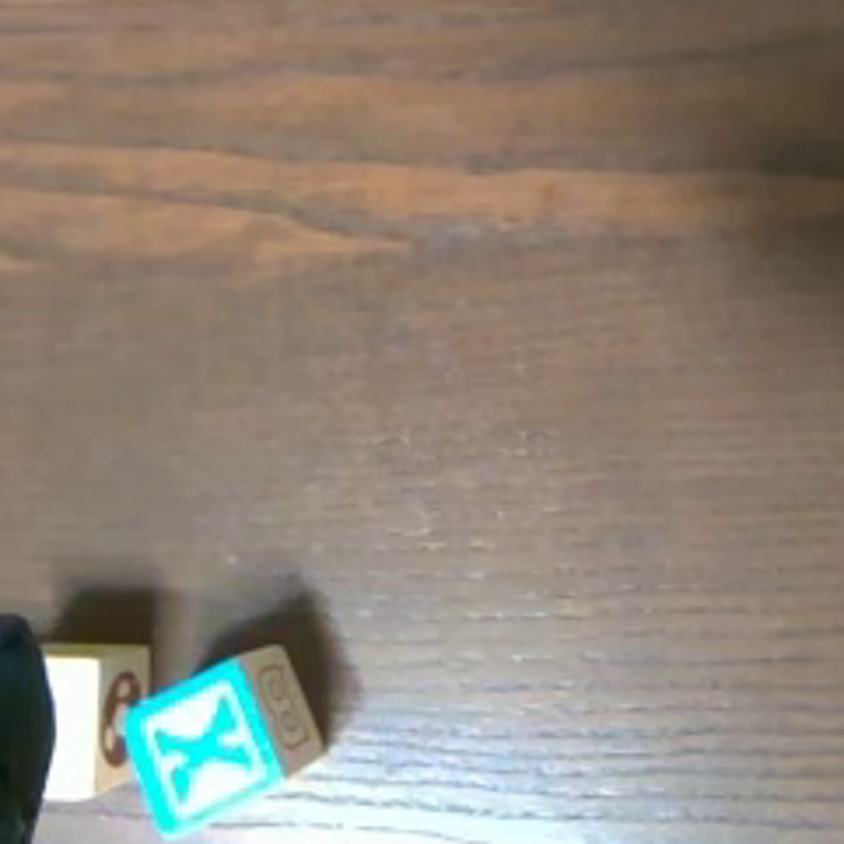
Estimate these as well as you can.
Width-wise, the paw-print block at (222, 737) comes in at 3.8 cm.
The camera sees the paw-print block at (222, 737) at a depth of 24.6 cm.
